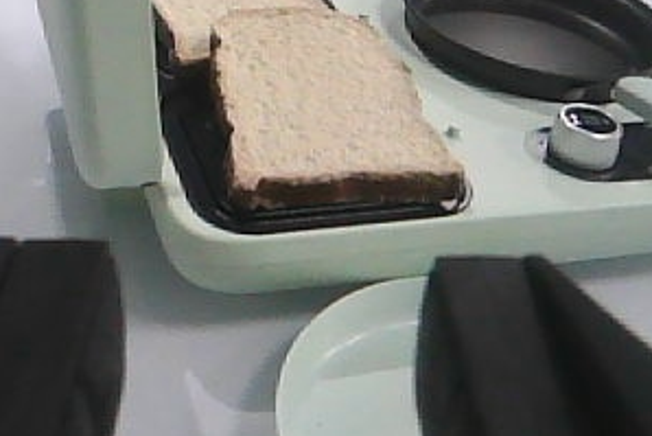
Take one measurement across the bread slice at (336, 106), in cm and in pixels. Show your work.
Real size ~ 10.0 cm
Endpoints: (216, 111), (417, 103)
Size in pixels = sqrt((417 - 216)**2 + (111 - 103)**2) = 201 px
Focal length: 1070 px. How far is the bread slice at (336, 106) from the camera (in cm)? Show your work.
Distance = focal length * real size / size in pixels = 1070 * 10.0 / 201 = 53.2 cm
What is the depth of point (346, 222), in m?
0.47
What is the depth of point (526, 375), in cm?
9.5
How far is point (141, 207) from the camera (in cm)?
54.8
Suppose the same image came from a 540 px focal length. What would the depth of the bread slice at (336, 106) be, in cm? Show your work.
Distance = focal length * real size / size in pixels = 540 * 10.0 / 201 = 26.9 cm
